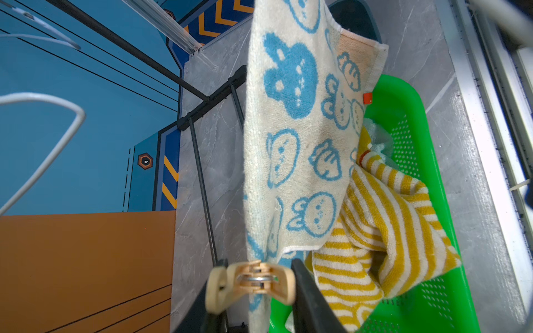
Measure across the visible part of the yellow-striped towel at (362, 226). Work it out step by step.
True span ≈ 16.6 cm
Endpoints: (312, 258), (426, 187)
Apparent span = √((426 - 312)² + (258 - 187)²) = 134 px
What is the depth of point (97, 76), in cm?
48.2
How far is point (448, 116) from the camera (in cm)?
30.5
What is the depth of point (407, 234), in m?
0.204
